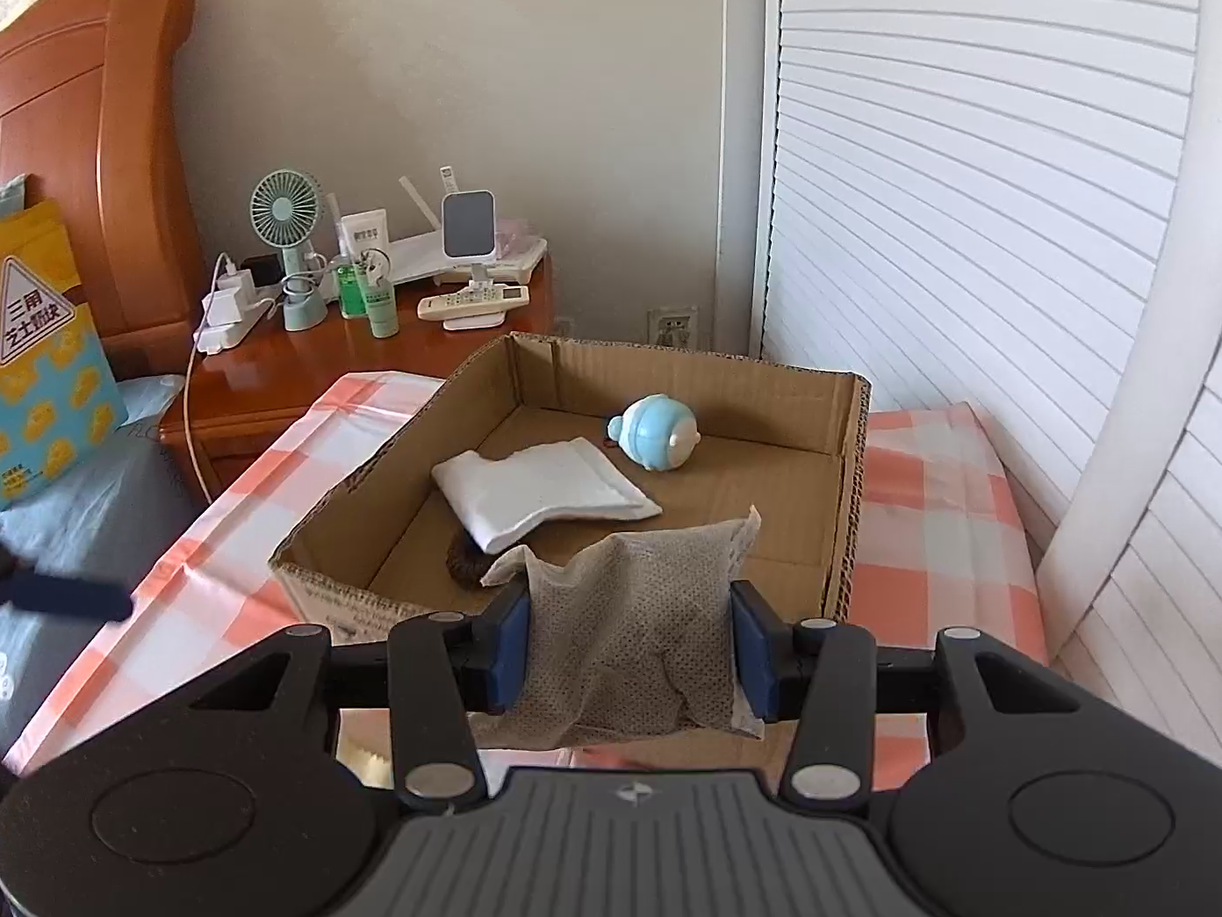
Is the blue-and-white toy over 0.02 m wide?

yes

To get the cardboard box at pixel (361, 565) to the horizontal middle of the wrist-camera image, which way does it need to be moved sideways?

right

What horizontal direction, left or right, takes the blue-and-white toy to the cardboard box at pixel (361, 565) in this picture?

left

